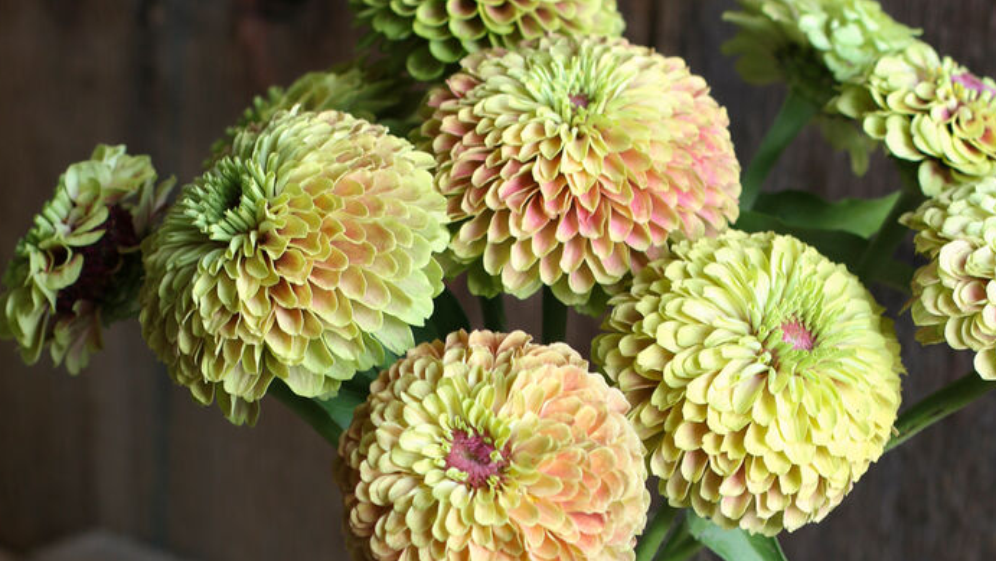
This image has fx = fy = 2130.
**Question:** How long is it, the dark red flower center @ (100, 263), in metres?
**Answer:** About 0.033m.

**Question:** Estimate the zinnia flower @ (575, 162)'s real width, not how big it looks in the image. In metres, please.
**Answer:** About 0.075m.

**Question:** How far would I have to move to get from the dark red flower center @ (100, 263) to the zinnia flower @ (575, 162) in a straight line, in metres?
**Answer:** About 0.139m.

